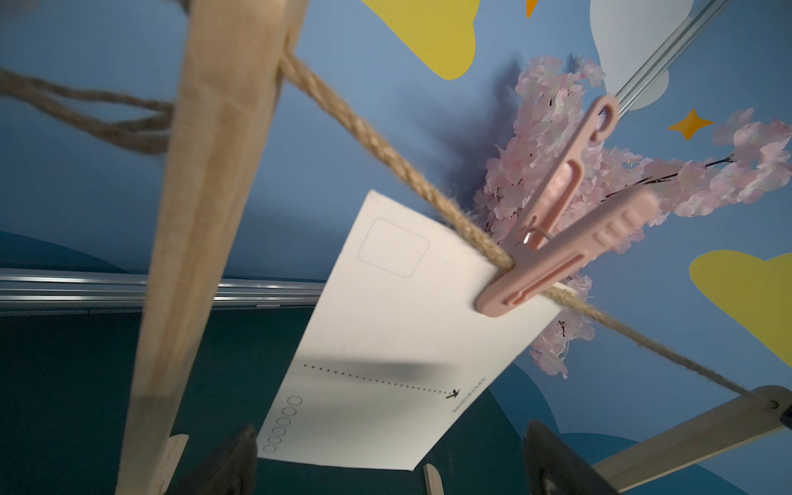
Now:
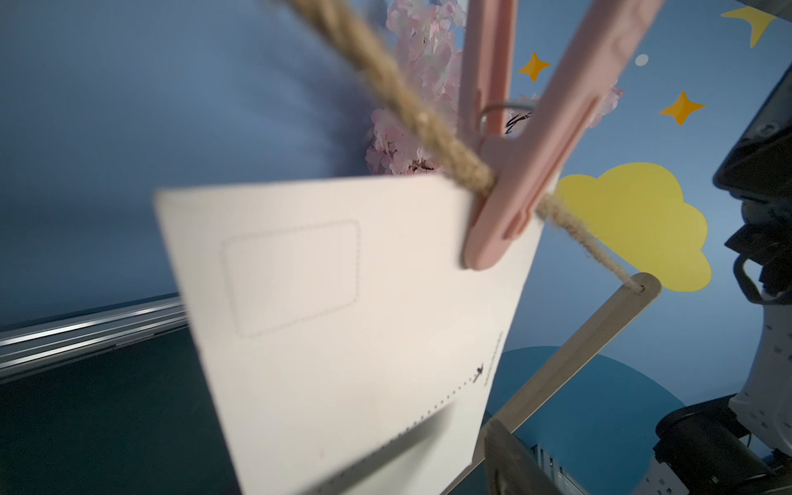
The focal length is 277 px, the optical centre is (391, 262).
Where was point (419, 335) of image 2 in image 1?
[467, 340]
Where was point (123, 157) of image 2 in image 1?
[302, 176]
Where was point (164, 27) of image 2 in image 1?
[348, 96]
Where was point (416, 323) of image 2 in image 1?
[466, 331]
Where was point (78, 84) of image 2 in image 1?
[293, 130]
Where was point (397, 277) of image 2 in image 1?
[458, 297]
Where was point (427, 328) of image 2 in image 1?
[473, 337]
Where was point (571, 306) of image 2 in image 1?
[695, 413]
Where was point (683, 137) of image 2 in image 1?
out of view
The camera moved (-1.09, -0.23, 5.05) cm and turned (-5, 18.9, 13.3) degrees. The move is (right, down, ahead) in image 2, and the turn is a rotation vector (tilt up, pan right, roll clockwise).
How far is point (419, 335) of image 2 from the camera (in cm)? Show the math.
Same point in image 1: (467, 340)
Lens distortion: small
With the camera's turn undone = (467, 340) rotated by (5, -18.9, -13.3) degrees = (386, 304)
Disparity in x = 386 - 419 = -33 px
Pixels from centre = 386 - 391 = -5 px
Depth = (focal length * move right - pixels from centre * move ahead) / disparity = (277 * (-1.09) - (-5) * 5.05) / (-33) = (-301.93 - (-25.25)) / (-33) = -276.68 / (-33) = 8.4 cm
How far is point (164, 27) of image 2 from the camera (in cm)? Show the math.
Same point in image 1: (348, 96)
Lens distortion: small, but non-square pixels can throw off triangulation
Depth by eye ≈ 25.5 cm
